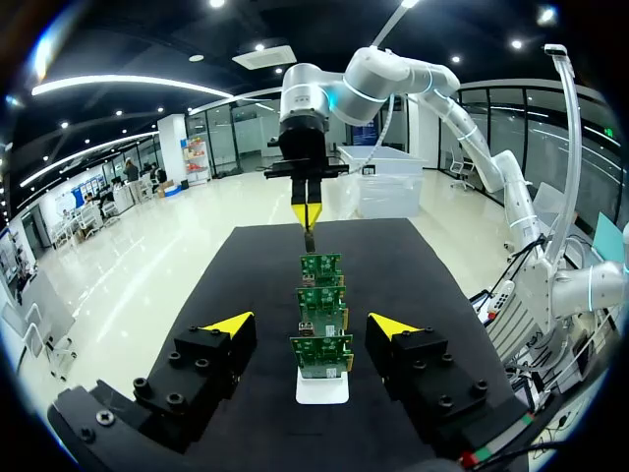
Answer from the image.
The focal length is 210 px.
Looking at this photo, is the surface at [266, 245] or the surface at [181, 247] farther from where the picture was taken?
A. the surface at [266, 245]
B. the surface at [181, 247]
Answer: B
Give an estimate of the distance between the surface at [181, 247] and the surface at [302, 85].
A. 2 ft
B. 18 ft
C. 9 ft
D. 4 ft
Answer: C
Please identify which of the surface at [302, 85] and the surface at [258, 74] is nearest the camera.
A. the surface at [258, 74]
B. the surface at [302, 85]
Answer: B
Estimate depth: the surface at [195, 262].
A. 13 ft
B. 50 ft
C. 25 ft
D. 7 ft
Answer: D
